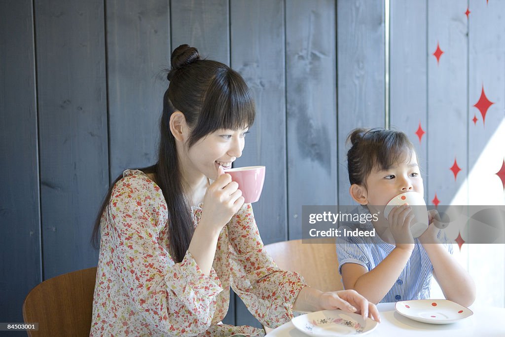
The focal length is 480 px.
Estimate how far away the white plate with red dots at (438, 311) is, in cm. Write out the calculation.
Edges: (396, 311), (473, 312)
Real span ≈ 16.7 cm
Apparent span = √((473 - 396)² + (312 - 311)²) = 77 px
Depth = focal length · real span / apparent span = 480 · 16.7 / 77 = 104.1 cm
